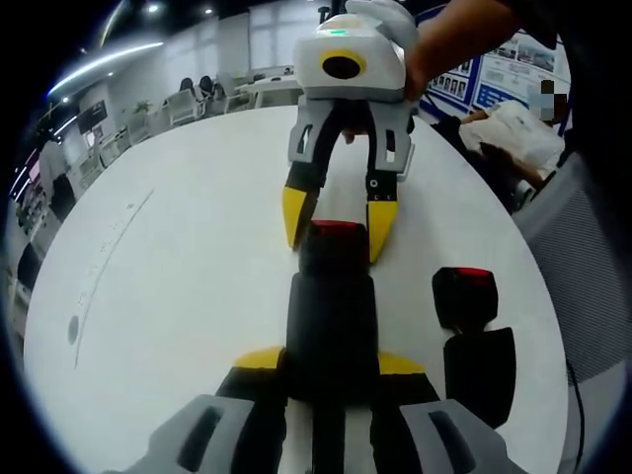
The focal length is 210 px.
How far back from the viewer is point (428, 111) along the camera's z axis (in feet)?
7.581

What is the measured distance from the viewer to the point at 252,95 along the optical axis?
1.996 m

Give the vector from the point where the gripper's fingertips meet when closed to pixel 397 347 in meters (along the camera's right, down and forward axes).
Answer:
(0.046, 0.005, 0.013)

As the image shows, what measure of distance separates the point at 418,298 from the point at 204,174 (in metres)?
0.315

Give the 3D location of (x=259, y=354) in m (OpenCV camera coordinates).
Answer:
(-0.035, 0.052, 0.097)

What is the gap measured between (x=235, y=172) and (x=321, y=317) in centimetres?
24.5

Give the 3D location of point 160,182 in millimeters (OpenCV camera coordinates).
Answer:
(-275, -122, 254)

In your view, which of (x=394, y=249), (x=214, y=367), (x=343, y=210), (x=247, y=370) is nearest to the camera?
(x=247, y=370)

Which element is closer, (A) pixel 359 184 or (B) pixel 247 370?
(B) pixel 247 370

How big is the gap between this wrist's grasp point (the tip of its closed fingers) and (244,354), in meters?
0.058

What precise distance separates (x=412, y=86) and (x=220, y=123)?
524 mm

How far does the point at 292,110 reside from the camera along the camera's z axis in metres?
0.497

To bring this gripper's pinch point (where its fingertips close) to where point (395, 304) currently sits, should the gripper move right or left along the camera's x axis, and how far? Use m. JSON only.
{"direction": "right", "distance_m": 0.050}

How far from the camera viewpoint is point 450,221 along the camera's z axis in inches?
8.35

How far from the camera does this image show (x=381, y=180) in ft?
0.475

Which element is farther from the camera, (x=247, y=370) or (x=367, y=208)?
(x=367, y=208)

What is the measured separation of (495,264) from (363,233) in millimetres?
163

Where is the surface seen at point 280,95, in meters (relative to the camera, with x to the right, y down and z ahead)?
(-0.660, -2.390, 2.409)

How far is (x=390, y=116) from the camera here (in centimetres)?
13.3

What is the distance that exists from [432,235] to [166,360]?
264 mm

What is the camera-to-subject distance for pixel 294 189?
162 mm

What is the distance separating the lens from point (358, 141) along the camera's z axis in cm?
33.4

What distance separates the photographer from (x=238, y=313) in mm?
139

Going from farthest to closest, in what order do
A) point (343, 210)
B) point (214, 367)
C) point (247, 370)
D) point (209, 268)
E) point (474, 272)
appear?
point (343, 210) → point (209, 268) → point (474, 272) → point (214, 367) → point (247, 370)

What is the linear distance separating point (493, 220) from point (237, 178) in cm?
35.9

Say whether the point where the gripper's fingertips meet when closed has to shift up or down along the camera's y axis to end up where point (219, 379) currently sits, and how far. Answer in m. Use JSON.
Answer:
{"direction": "down", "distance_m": 0.024}

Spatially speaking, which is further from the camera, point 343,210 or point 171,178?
point 171,178
